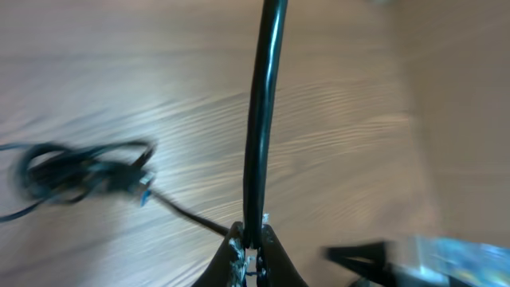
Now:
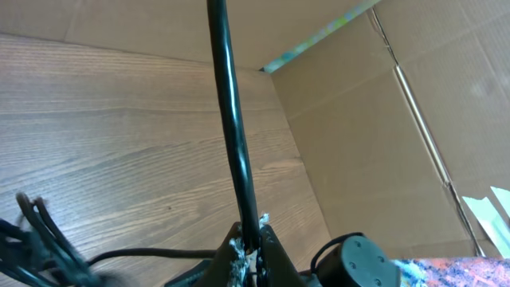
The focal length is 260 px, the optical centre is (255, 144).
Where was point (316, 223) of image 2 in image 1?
[421, 191]
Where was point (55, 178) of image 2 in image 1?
[155, 121]
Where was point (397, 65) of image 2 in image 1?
out of view
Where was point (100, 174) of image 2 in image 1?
[195, 120]
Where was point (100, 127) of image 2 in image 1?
[195, 66]
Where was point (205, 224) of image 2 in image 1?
[299, 181]
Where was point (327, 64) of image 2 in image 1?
out of view
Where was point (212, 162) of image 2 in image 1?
[310, 111]
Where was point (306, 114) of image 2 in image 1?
[430, 56]
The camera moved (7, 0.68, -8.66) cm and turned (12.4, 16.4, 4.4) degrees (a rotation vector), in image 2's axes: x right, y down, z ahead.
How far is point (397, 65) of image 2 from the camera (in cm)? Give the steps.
In image 1: out of view, so can't triangulate
Estimated depth ≈ 82.4 cm
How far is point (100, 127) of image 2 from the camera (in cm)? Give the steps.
In image 1: (195, 66)
Lens distortion: small
With the camera's turn undone = (195, 66) rotated by (-12.4, -16.4, -4.4) degrees = (108, 127)
Shift in x = 108 − 100 = 8 px, too small to triangulate
Estimated depth ≈ 54.6 cm
